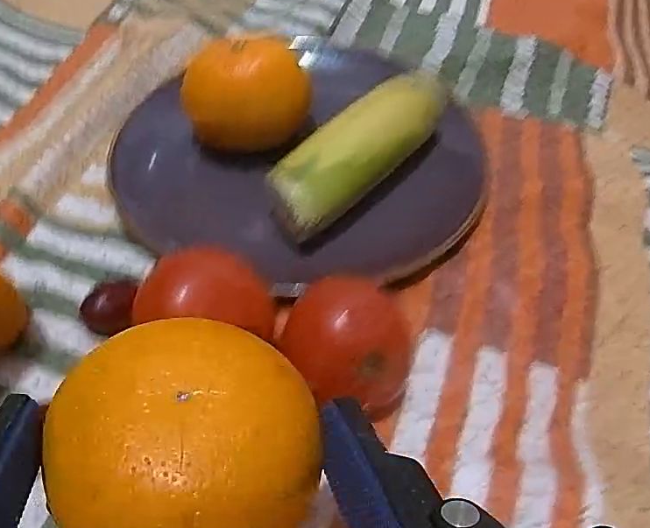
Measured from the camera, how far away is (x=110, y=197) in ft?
0.807

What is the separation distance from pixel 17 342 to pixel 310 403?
141 mm

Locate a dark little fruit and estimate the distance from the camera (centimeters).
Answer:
(108, 304), 19.4 centimeters

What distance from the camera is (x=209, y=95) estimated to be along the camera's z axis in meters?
0.251

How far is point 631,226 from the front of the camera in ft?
0.829

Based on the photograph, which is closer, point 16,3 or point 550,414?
point 550,414

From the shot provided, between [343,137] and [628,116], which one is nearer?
[343,137]

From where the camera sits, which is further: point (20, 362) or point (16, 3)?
point (16, 3)

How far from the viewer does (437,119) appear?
0.272 metres

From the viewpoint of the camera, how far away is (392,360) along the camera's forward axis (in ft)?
0.552

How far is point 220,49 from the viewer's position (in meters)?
0.258

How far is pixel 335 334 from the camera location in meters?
0.166

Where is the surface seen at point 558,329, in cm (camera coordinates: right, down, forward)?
(10.0, 2.6, 21.3)

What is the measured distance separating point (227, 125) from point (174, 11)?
0.564 ft

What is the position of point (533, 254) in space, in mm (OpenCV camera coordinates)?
(95, -5, 233)

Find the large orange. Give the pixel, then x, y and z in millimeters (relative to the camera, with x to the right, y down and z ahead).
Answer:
[185,453], at (-24, 34, 92)

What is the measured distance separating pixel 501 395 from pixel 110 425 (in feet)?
0.484

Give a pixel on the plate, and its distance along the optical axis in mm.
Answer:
(413,221), 242 mm

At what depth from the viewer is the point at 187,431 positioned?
9.4cm

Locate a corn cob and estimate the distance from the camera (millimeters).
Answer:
[356,164], 234 millimeters
